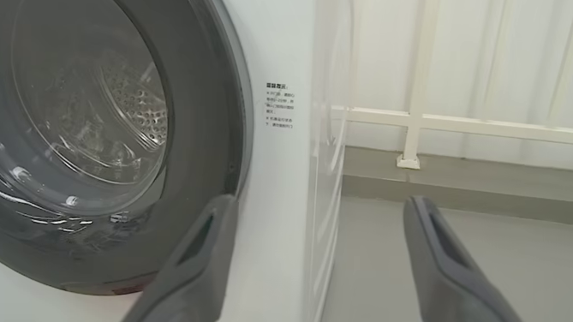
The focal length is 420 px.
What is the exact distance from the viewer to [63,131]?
573mm

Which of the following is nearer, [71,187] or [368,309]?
[71,187]

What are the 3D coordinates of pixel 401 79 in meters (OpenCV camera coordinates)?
(0.375, -0.267, 1.365)

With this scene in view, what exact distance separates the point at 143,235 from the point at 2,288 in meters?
0.304

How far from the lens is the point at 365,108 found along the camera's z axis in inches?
55.67

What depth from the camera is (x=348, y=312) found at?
842mm

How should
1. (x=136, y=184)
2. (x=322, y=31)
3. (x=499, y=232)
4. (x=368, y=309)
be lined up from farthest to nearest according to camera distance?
(x=499, y=232), (x=368, y=309), (x=136, y=184), (x=322, y=31)

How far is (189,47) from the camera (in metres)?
0.400

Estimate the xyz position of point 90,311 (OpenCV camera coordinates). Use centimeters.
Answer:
(-28.5, 21.9, 61.2)

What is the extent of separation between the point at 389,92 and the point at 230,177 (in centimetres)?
105.3

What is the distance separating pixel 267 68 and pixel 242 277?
0.861 ft

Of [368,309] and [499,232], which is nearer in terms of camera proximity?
[368,309]

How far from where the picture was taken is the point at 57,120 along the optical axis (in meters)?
0.570

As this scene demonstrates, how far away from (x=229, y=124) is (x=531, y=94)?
1.222 meters

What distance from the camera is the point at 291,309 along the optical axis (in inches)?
20.76

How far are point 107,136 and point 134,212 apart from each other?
106mm

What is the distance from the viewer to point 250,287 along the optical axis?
0.529 metres

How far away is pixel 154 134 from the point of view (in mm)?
520

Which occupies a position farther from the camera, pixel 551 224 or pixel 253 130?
pixel 551 224

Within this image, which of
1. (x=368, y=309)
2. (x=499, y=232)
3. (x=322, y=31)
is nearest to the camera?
(x=322, y=31)

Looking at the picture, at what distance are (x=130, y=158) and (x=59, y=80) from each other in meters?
0.131

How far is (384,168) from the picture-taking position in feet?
4.461

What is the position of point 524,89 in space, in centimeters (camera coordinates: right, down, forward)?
(75.4, -22.7, 129.5)
